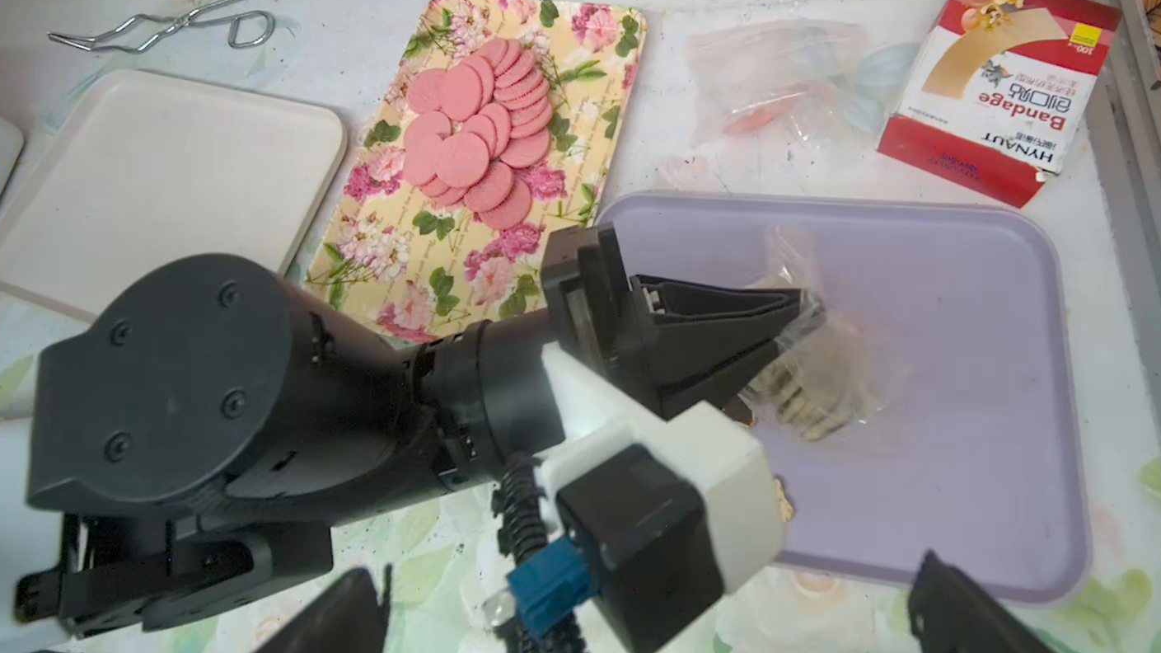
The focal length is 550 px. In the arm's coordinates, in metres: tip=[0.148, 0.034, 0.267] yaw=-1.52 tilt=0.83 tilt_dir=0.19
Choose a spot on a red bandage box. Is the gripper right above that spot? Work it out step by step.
Red bandage box: pixel (1014, 50)
Spot straight below the gripper: (669, 574)
Error right in the image ≈ 0.209 m
Error up in the image ≈ 0.278 m
Image right, in the arm's axes = (cos(yaw), sin(yaw)) = (cos(-1.52), sin(-1.52)) = (0.051, -0.999)
Image up, in the arm's axes = (-sin(yaw), cos(yaw)) = (0.999, 0.051)
Move = error right × image right + error up × image up = 0.209 × (0.051, -0.999) + 0.278 × (0.999, 0.051) = (0.288, -0.195) m
Target = tip + move = (0.148, 0.034) + (0.288, -0.195) = (0.436, -0.161) m
Distance to move = √(0.288² + (-0.195)²) = 0.348 m
Lined up (within 0.02 m)? 0.348 ≥ 0.02, so no
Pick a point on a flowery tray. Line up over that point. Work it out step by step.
Flowery tray: pixel (415, 270)
Spot straight below the gripper: (669, 574)
Error right in the image ≈ -0.223 m
Error up in the image ≈ 0.162 m
Image right, in the arm's axes = (cos(yaw), sin(yaw)) = (cos(-1.52), sin(-1.52)) = (0.051, -0.999)
Image up, in the arm's axes = (-sin(yaw), cos(yaw)) = (0.999, 0.051)
Move = error right × image right + error up × image up = -0.223 × (0.051, -0.999) + 0.162 × (0.999, 0.051) = (0.150, 0.231) m
Target = tip + move = (0.148, 0.034) + (0.150, 0.231) = (0.298, 0.265) m
Distance to move = √(0.150² + 0.231²) = 0.275 m
Lined up to begin with (within 0.02 m)? 0.275 ≥ 0.02, so no
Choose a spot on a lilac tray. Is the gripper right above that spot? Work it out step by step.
Lilac tray: pixel (959, 476)
Spot straight below the gripper: (669, 574)
Error right in the image ≈ 0.143 m
Error up in the image ≈ 0.026 m
Image right, in the arm's axes = (cos(yaw), sin(yaw)) = (cos(-1.52), sin(-1.52)) = (0.051, -0.999)
Image up, in the arm's axes = (-sin(yaw), cos(yaw)) = (0.999, 0.051)
Move = error right × image right + error up × image up = 0.143 × (0.051, -0.999) + 0.026 × (0.999, 0.051) = (0.033, -0.142) m
Target = tip + move = (0.148, 0.034) + (0.033, -0.142) = (0.181, -0.108) m
Distance to move = √(0.033² + (-0.142)²) = 0.146 m
Lined up (within 0.02 m)? 0.146 ≥ 0.02, so no
